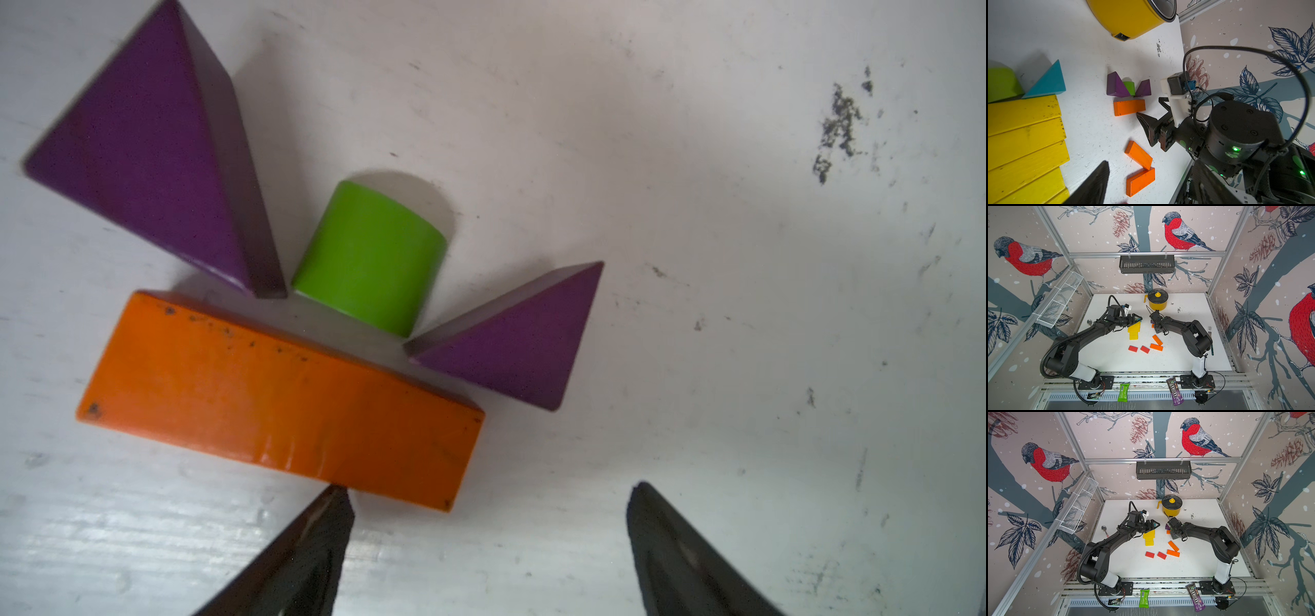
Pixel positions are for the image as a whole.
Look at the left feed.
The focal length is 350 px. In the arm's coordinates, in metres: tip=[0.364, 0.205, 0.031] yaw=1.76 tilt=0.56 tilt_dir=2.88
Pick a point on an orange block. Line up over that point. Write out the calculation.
Orange block: at (282, 400)
Where the gripper would land: (475, 470)
Offset right in the image ~ -0.053 m
Offset up in the image ~ 0.027 m
Image right, in the arm's axes = (cos(yaw), sin(yaw)) = (cos(1.76), sin(1.76)) = (-0.188, 0.982)
Image up, in the arm's axes = (-sin(yaw), cos(yaw)) = (-0.982, -0.188)
Move = offset right * image right + offset up * image up = -0.053 * (-0.188, 0.982) + 0.027 * (-0.982, -0.188) = (-0.017, -0.057) m
Goal = tip + move = (0.364, 0.205) + (-0.017, -0.057) = (0.347, 0.148) m
Length of the move = sqrt((-0.017)**2 + (-0.057)**2) = 0.059 m
Lined up before the move (within 0.02 m)? 0.059 >= 0.02, so no
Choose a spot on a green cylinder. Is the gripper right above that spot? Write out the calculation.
Green cylinder: at (369, 256)
Where the gripper would land: (475, 470)
Offset right in the image ~ -0.033 m
Offset up in the image ~ 0.062 m
Image right, in the arm's axes = (cos(yaw), sin(yaw)) = (cos(1.76), sin(1.76)) = (-0.188, 0.982)
Image up, in the arm's axes = (-sin(yaw), cos(yaw)) = (-0.982, -0.188)
Move = offset right * image right + offset up * image up = -0.033 * (-0.188, 0.982) + 0.062 * (-0.982, -0.188) = (-0.055, -0.044) m
Goal = tip + move = (0.364, 0.205) + (-0.055, -0.044) = (0.309, 0.161) m
Length of the move = sqrt((-0.055)**2 + (-0.044)**2) = 0.070 m
Lined up (within 0.02 m)? 0.070 >= 0.02, so no
